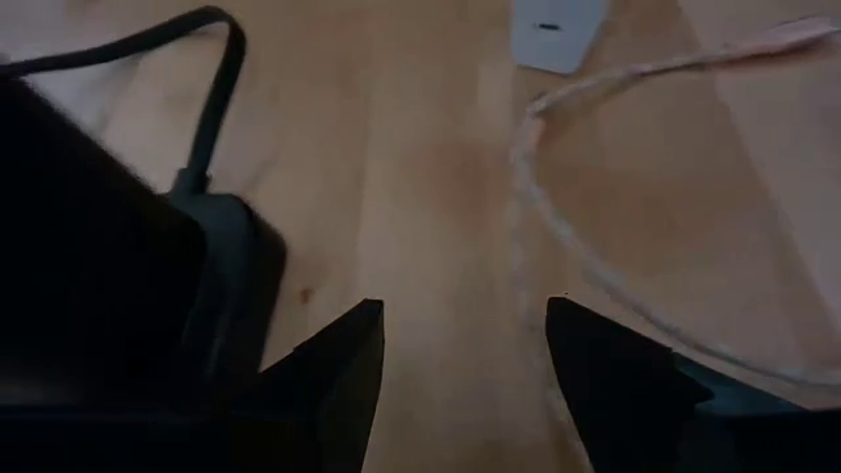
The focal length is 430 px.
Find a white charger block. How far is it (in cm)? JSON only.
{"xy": [556, 25], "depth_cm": 18.0}
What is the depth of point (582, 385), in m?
0.085
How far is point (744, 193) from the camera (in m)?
0.129
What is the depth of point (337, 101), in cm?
18.1
